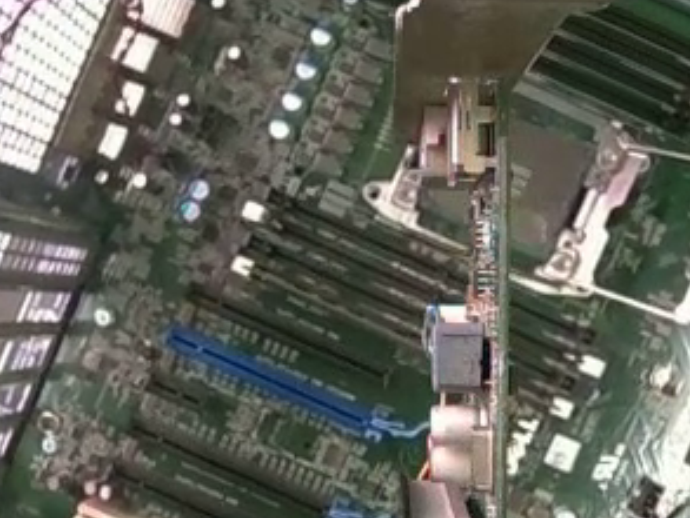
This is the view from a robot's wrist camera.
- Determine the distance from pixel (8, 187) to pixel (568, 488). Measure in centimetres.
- 24.6 cm
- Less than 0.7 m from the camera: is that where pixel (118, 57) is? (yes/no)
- yes
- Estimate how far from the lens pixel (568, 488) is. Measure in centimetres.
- 37.2 cm
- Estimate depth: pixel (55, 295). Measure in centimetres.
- 37.2 cm
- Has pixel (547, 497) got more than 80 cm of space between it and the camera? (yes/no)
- no
